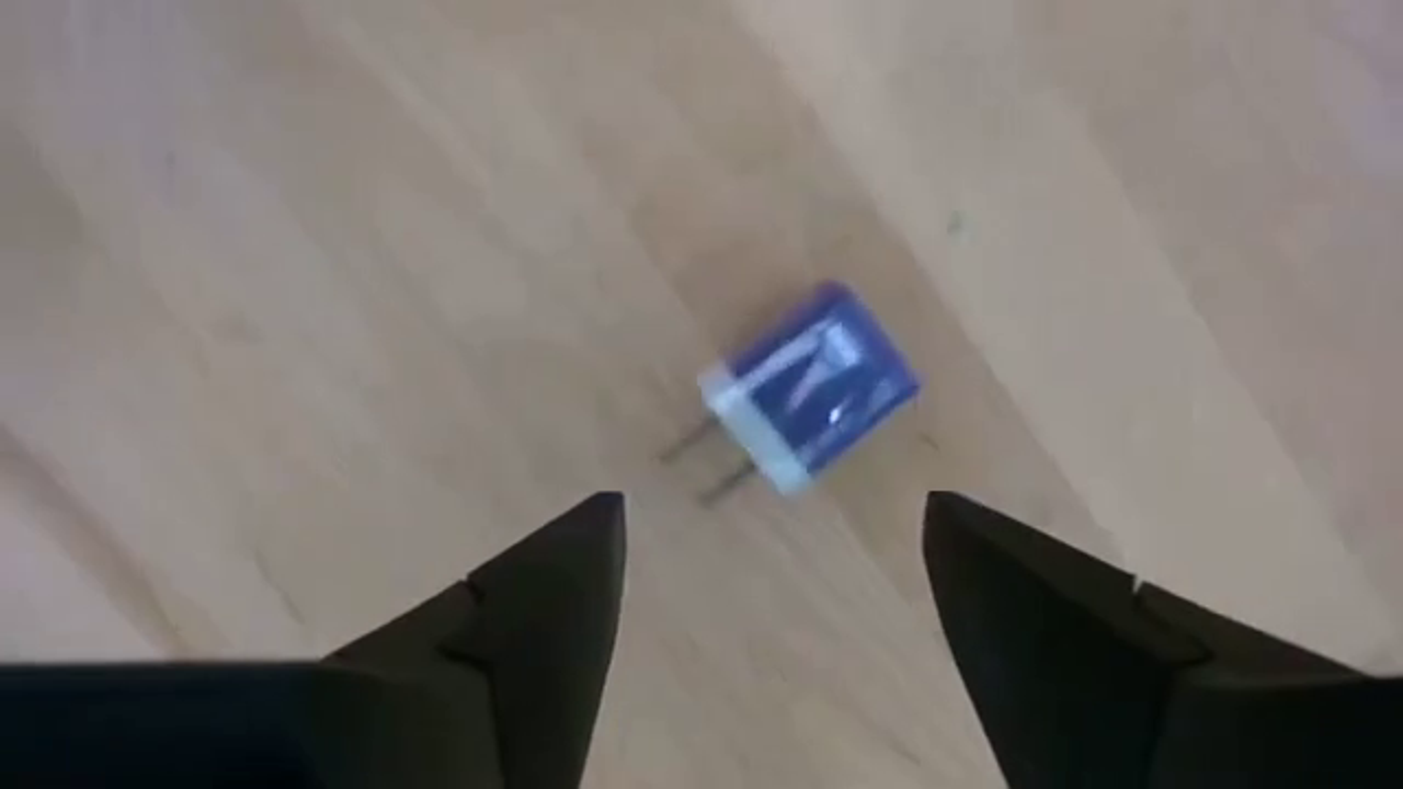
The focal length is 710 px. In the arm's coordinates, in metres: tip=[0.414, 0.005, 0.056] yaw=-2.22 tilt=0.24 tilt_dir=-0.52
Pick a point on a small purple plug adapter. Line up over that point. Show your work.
Small purple plug adapter: pixel (807, 404)
Going straight down, the gripper lands at: (763, 462)
Offset right in the picture ~ 0.009 m
Offset up in the picture ~ 0.013 m
Picture right, in the arm's axes = (cos(yaw), sin(yaw)) = (cos(-2.22), sin(-2.22)) = (-0.605, -0.797)
Picture up, in the arm's axes = (-sin(yaw), cos(yaw)) = (0.797, -0.605)
Move = offset right * picture right + offset up * picture up = 0.009 * (-0.605, -0.797) + 0.013 * (0.797, -0.605) = (0.005, -0.015) m
Goal = tip + move = (0.414, 0.005) + (0.005, -0.015) = (0.419, -0.010) m
Length of the move = sqrt(0.005**2 + (-0.015)**2) = 0.016 m
Already lined up (within 0.02 m)? 0.016 < 0.02, so yes
